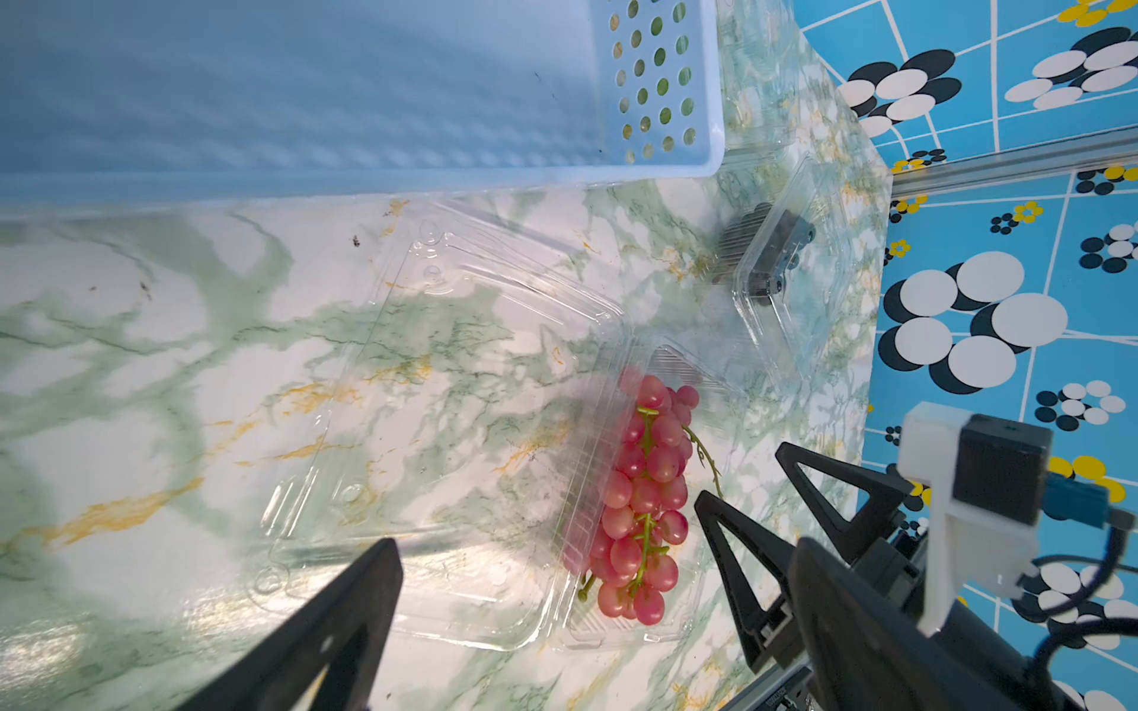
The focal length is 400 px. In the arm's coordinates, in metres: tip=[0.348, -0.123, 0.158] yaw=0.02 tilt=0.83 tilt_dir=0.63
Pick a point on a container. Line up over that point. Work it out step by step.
Container: pixel (464, 435)
Where the gripper would land: (400, 432)
Error right in the picture ≈ 0.034 m
Error up in the picture ≈ -0.008 m
Picture right, in the arm's axes = (cos(yaw), sin(yaw)) = (cos(0.02), sin(0.02)) = (1.000, 0.020)
Picture up, in the arm's axes = (-sin(yaw), cos(yaw)) = (-0.020, 1.000)
Move = error right × picture right + error up × picture up = 0.034 × (1.000, 0.020) + (-0.008) × (-0.020, 1.000) = (0.034, -0.007) m
Target = tip + move = (0.348, -0.123) + (0.034, -0.007) = (0.382, -0.130) m
Length of the move = √(0.034² + (-0.007)²) = 0.035 m
Lined up to begin with (within 0.02 m)? 0.035 ≥ 0.02, so no
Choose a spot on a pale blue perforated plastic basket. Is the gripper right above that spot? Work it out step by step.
Pale blue perforated plastic basket: pixel (163, 99)
Where the gripper would land: (400, 432)
Error right in the picture ≈ -0.079 m
Error up in the picture ≈ 0.129 m
Picture right, in the arm's axes = (cos(yaw), sin(yaw)) = (cos(0.02), sin(0.02)) = (1.000, 0.020)
Picture up, in the arm's axes = (-sin(yaw), cos(yaw)) = (-0.020, 1.000)
Move = error right × picture right + error up × picture up = -0.079 × (1.000, 0.020) + 0.129 × (-0.020, 1.000) = (-0.082, 0.127) m
Target = tip + move = (0.348, -0.123) + (-0.082, 0.127) = (0.266, 0.004) m
Length of the move = √((-0.082)² + 0.127²) = 0.151 m
Lined up (within 0.02 m)? 0.151 ≥ 0.02, so no
